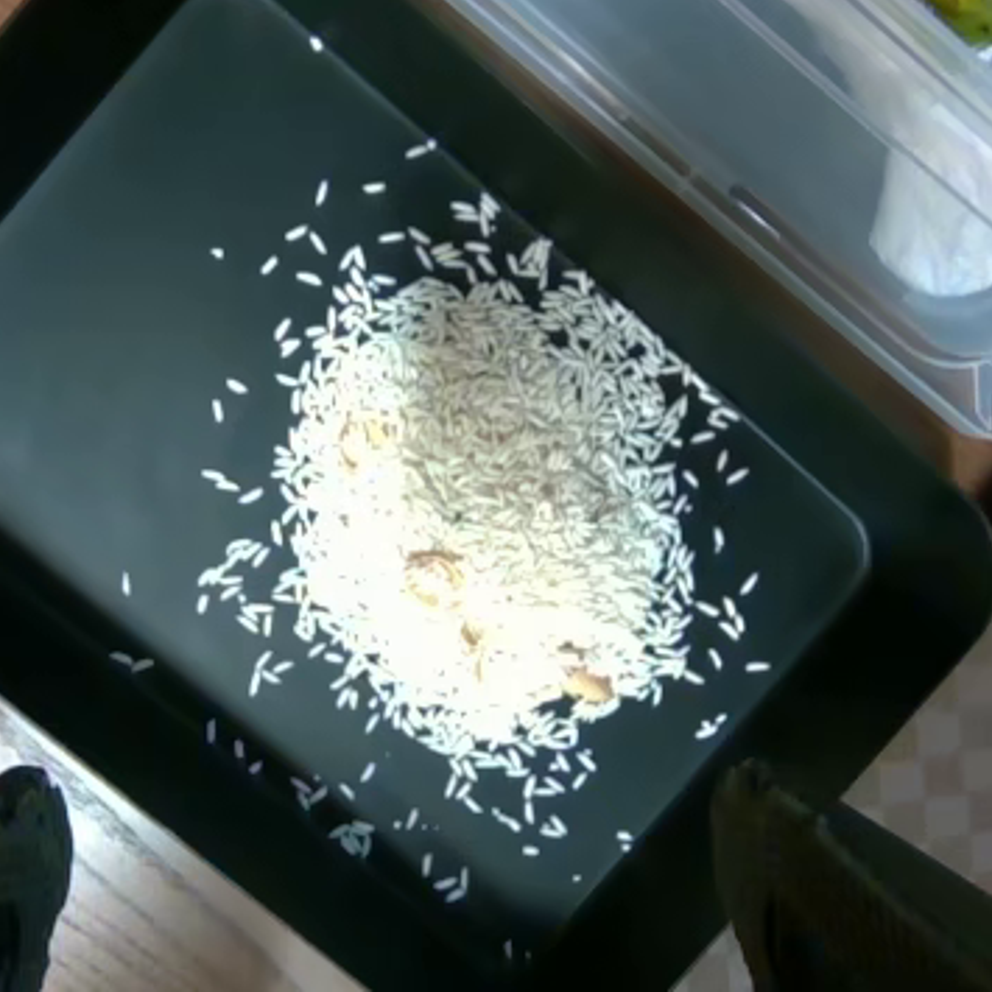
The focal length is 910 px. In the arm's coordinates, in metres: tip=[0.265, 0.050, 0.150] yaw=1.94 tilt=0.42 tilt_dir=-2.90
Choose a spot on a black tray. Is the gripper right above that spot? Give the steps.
Black tray: pixel (15, 278)
Spot straight below the gripper: (346, 592)
Gap right in the picture ≈ -0.091 m
Gap up in the picture ≈ 0.084 m
Picture right, in the arm's axes = (cos(yaw), sin(yaw)) = (cos(1.94), sin(1.94)) = (-0.361, 0.933)
Picture up, in the arm's axes = (-sin(yaw), cos(yaw)) = (-0.933, -0.361)
Move = gap right · picture right + gap up · picture up = -0.091 · (-0.361, 0.933) + 0.084 · (-0.933, -0.361) = (-0.046, -0.115) m
Target = tip + move = (0.265, 0.050) + (-0.046, -0.115) = (0.219, -0.065) m
Distance to move = √((-0.046)² + (-0.115)²) = 0.124 m
Lined up (within 0.02 m)? 0.124 ≥ 0.02, so no
